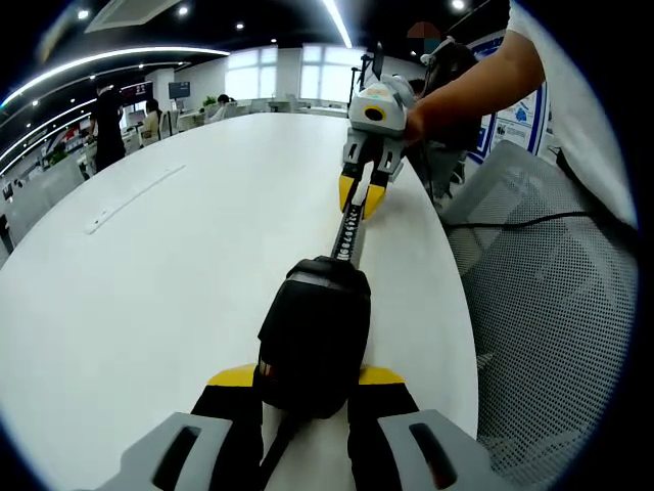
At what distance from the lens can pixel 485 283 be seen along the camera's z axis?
8.65 inches

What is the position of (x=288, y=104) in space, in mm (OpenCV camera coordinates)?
(-457, -2790, 3165)

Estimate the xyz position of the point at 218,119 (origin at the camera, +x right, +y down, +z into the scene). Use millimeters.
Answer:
(-1519, -2224, 2659)

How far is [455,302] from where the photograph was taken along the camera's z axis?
0.641ft

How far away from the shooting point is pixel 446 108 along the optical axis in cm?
25.8

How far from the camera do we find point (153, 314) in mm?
160

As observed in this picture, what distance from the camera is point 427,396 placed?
12.7 centimetres

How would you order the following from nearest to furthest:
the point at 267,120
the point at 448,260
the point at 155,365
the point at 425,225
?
the point at 155,365 → the point at 448,260 → the point at 425,225 → the point at 267,120

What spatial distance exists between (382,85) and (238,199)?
0.267 meters

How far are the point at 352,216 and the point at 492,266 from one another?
211 millimetres

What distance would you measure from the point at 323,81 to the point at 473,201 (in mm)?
5309

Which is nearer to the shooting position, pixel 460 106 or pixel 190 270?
pixel 190 270

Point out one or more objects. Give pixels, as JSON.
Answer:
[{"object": "mesh office chair", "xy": [552, 306]}]

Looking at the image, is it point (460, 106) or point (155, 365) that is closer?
point (155, 365)

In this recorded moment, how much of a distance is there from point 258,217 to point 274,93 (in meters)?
5.660

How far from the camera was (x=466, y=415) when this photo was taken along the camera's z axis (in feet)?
0.355

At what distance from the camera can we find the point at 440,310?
0.616 feet

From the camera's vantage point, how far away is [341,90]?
3.830 metres
